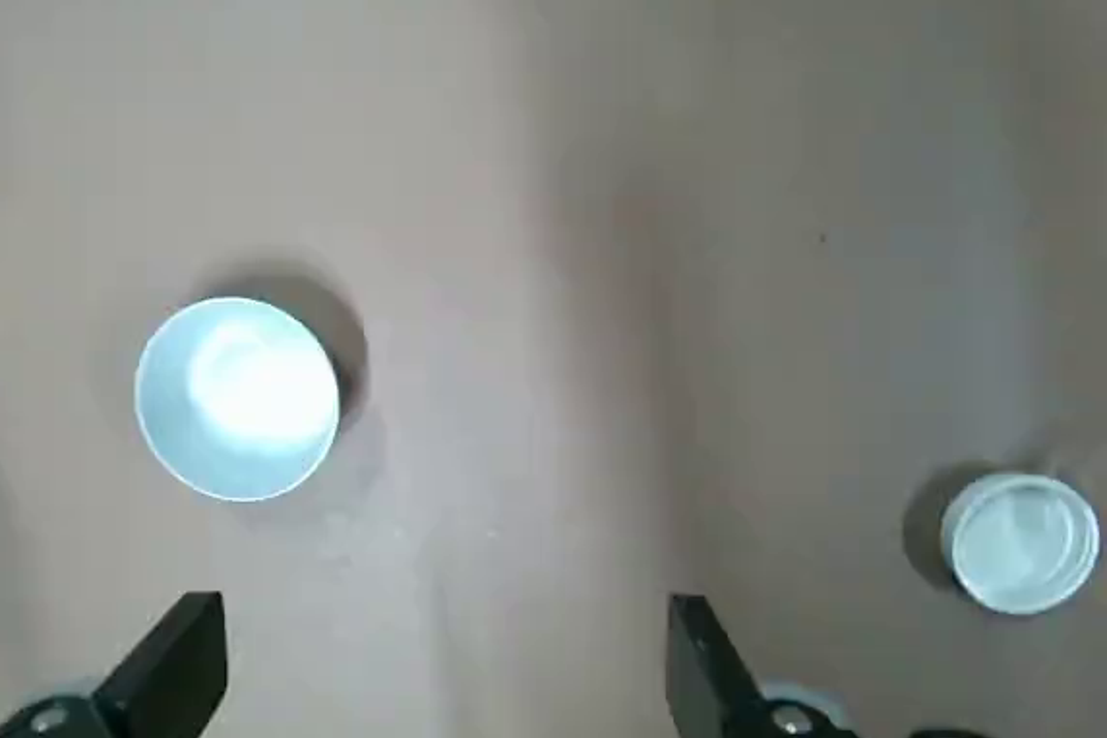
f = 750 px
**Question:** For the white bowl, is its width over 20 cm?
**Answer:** No

